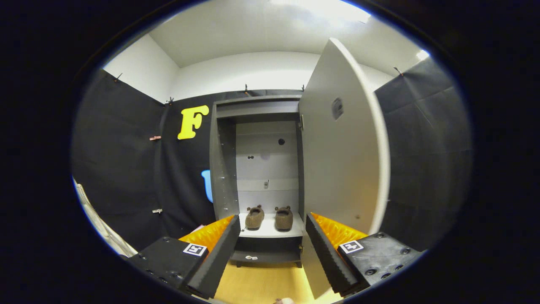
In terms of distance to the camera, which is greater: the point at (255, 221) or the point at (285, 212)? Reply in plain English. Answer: The point at (285, 212) is further away.
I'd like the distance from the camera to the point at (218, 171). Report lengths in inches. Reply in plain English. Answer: The depth is 20.3 in.
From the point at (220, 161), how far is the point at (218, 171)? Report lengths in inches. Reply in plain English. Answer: My estimate is 2.0 in.
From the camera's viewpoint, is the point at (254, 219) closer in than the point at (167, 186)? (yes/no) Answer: Yes
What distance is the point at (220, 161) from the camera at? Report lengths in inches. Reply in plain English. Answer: Approximately 21.3 in.
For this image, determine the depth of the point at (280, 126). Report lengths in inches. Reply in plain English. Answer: About 30.4 in from the camera.
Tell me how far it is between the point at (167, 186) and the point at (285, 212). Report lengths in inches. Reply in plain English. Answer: I'd say 36.7 in.
